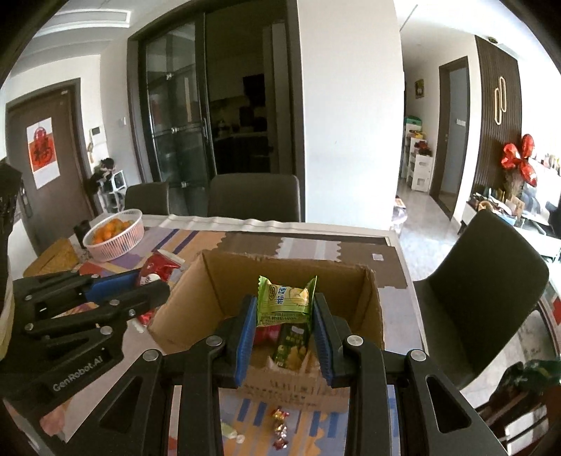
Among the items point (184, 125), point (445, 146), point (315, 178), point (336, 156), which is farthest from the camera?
point (445, 146)

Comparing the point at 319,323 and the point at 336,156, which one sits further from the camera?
the point at 336,156

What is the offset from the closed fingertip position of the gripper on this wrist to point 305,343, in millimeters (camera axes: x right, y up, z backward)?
(32, -115, -169)

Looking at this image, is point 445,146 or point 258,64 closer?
point 258,64

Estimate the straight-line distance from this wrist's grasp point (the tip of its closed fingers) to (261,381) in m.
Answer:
0.100

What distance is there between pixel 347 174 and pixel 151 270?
1.288 metres

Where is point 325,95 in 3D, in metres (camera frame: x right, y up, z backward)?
(0.239, 0.834, -1.016)

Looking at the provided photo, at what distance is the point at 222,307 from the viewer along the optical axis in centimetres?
35.2

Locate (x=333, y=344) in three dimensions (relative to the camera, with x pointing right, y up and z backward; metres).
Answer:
(0.019, -0.038, -0.073)

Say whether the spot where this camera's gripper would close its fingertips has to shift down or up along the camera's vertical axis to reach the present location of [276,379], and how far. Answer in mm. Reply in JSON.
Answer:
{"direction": "down", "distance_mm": 77}

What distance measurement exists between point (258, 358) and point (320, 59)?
4.497 ft

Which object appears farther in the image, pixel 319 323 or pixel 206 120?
pixel 206 120

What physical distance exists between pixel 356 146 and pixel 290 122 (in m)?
0.450

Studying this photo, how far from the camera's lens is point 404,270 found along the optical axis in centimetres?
44.8

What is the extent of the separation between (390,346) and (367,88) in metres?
1.252

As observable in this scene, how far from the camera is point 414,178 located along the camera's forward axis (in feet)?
9.336

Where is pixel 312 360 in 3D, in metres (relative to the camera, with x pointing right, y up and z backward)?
(0.042, -0.169, -0.274)

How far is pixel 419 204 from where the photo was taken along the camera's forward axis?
2520 mm

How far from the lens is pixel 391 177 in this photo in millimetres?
1185

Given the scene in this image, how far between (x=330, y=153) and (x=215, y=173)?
0.907m

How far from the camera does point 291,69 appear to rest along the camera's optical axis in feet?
3.205

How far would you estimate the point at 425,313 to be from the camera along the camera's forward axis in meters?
0.576

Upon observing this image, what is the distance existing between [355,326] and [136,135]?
2150 mm

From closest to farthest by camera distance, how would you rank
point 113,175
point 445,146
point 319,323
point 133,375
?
1. point 133,375
2. point 319,323
3. point 113,175
4. point 445,146

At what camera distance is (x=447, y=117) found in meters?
2.077

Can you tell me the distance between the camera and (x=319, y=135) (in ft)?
3.817

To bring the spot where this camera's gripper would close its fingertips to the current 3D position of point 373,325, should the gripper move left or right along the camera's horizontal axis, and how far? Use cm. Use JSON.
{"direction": "right", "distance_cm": 9.2}
